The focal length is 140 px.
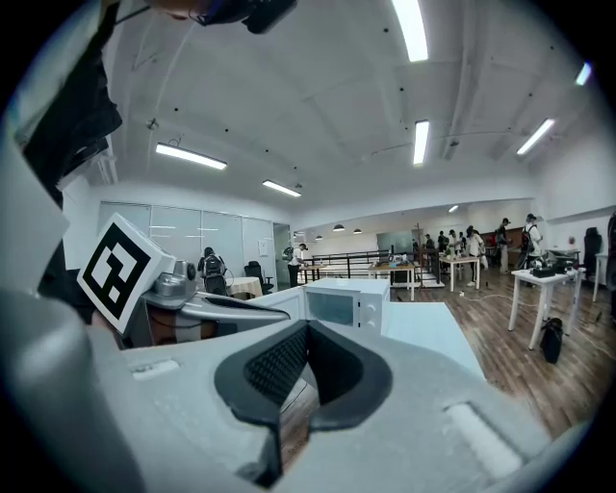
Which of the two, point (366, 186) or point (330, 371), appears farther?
point (366, 186)

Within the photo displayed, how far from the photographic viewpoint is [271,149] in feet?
9.575

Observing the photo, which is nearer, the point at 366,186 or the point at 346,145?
the point at 346,145

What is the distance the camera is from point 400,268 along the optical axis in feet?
8.740

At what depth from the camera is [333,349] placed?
0.075m

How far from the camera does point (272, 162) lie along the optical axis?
3.357 m

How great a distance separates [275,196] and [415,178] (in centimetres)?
438.4

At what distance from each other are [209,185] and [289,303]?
3.912 metres

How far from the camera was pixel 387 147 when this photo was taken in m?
2.802

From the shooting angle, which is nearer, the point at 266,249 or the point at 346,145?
the point at 346,145

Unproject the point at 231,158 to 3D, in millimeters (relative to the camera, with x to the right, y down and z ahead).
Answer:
(-1865, -2128, 2896)

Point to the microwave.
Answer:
(346, 303)

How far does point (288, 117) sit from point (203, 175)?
8.196 feet

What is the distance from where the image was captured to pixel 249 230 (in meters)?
3.950

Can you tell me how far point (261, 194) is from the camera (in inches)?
173.94

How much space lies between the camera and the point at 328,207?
458.6 centimetres

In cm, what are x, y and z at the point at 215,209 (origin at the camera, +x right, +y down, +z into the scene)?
(-237.2, -95.8, 320.5)

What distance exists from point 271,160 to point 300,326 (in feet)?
13.201
